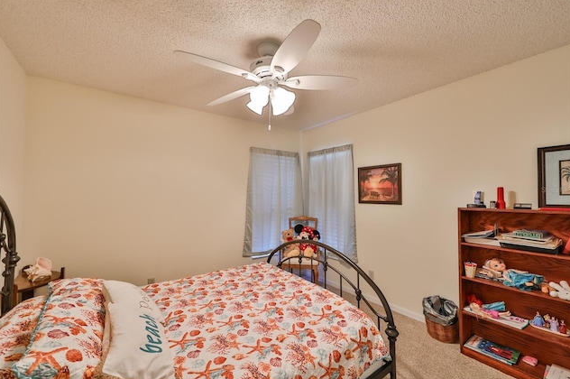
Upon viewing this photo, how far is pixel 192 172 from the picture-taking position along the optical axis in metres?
3.15

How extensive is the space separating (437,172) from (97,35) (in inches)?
129

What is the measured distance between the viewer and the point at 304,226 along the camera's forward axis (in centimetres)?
371

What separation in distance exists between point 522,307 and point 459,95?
79.1 inches

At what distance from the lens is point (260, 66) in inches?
65.5

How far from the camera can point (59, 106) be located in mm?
2388

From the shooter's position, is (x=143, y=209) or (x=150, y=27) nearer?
(x=150, y=27)

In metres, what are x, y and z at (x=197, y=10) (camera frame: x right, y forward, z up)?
(-0.55, 1.48, 1.12)

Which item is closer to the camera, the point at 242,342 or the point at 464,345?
the point at 242,342

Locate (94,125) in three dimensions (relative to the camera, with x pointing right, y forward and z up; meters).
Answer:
(-2.06, 2.55, 0.69)

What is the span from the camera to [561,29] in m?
1.65

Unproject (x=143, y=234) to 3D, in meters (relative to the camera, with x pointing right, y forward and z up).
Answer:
(-1.68, 2.80, -0.53)

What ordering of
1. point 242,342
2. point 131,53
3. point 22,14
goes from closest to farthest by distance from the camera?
1. point 242,342
2. point 22,14
3. point 131,53

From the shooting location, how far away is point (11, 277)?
1482 millimetres

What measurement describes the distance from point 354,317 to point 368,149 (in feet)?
7.69

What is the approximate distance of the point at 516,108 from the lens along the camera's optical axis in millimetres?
2071

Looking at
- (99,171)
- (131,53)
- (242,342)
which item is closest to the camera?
(242,342)

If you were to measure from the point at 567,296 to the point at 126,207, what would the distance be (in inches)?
158

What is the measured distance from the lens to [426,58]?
6.56ft

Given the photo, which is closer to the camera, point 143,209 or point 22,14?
point 22,14

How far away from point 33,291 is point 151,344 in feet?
6.53

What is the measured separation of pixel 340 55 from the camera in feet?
6.40

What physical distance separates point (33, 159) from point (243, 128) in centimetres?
230
